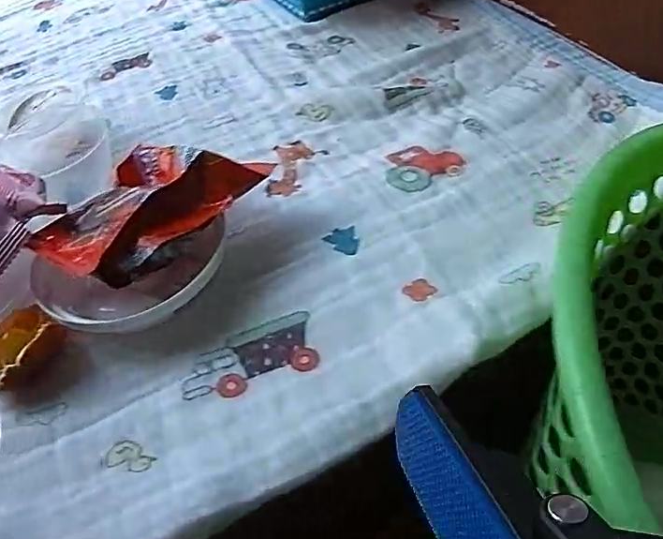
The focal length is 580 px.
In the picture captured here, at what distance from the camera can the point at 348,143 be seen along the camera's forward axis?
12.66 inches

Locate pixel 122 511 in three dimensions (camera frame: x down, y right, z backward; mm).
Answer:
(88, -71, -185)

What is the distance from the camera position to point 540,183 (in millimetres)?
294

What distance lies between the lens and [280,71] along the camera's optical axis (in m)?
0.380

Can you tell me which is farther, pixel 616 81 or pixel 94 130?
pixel 616 81

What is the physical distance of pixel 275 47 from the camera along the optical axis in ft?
1.326

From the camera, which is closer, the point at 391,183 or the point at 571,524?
the point at 571,524

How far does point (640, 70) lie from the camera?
1.203ft

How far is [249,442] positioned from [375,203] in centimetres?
13.5

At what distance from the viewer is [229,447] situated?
204 millimetres

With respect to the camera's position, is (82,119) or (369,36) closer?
(82,119)

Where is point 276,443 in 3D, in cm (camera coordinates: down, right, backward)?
(6.4, -1.8, -20.5)

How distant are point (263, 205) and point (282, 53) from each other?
0.162 m

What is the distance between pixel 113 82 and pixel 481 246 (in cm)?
28.7

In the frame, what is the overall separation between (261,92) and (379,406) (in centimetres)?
23.2

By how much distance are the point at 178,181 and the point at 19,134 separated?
0.419 ft

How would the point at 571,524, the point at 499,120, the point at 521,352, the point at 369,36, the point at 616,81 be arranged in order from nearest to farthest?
the point at 571,524
the point at 521,352
the point at 499,120
the point at 616,81
the point at 369,36

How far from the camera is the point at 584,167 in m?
0.302

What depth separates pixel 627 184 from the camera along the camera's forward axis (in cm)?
23.1

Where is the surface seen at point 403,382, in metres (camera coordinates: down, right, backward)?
(0.043, 0.029, -0.220)

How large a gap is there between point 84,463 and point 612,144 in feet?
1.061

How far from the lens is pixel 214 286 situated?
0.835 ft

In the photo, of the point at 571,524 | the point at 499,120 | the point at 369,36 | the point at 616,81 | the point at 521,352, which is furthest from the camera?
the point at 369,36
